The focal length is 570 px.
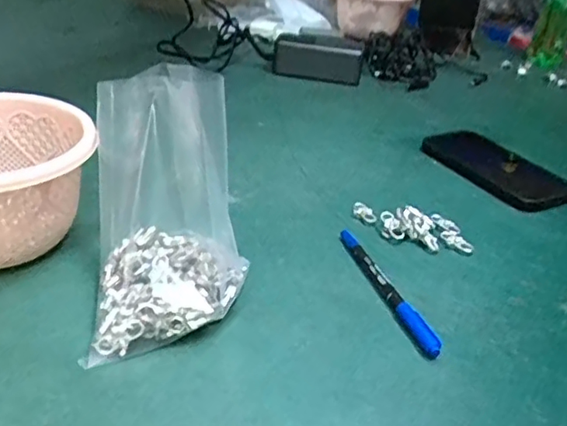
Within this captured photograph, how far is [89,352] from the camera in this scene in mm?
343

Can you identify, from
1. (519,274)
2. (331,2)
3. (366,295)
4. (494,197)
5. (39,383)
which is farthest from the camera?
(331,2)

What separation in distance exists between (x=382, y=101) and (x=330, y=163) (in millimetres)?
204

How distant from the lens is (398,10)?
2.958 ft

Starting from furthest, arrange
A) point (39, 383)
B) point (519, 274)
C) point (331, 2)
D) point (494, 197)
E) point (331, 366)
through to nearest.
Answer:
point (331, 2)
point (494, 197)
point (519, 274)
point (331, 366)
point (39, 383)

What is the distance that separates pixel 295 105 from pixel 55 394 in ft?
1.617

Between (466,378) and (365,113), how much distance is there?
448mm

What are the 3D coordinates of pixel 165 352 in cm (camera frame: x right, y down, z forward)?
(-7.2, 8.5, 34.8)

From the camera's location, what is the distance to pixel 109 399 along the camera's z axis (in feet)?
1.041

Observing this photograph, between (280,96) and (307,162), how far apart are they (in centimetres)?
17.9

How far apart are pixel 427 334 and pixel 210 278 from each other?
0.478 feet

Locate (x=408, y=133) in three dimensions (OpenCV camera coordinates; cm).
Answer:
(14.7, -9.4, 67.5)

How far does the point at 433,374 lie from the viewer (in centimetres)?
35.4

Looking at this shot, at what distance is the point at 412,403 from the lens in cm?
33.5

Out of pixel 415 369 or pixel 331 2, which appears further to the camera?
pixel 331 2

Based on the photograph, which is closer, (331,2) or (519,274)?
(519,274)

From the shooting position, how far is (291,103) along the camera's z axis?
73.1 cm

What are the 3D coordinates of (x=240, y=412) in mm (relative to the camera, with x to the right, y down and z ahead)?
(-24, 111, 319)

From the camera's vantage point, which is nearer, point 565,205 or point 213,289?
point 213,289

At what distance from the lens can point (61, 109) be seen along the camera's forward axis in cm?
43.4

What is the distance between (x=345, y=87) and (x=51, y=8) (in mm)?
540

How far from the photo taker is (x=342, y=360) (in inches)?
14.16

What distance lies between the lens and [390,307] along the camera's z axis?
0.401 meters
